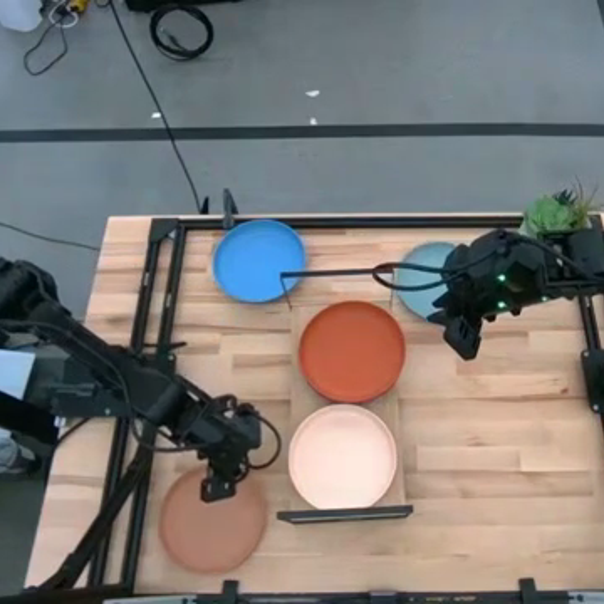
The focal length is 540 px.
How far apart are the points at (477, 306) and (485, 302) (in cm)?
1.5
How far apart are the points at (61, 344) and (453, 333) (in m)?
0.51
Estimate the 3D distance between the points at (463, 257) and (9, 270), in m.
0.60
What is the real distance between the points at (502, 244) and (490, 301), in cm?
11.2
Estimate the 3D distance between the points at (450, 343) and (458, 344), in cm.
1.1
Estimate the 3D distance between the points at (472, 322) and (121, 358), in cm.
47.5
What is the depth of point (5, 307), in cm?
69.7
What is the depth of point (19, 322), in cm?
67.3
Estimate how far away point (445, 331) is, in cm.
70.1
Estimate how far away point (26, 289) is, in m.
0.71
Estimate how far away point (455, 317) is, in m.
0.71
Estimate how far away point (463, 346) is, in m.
0.70
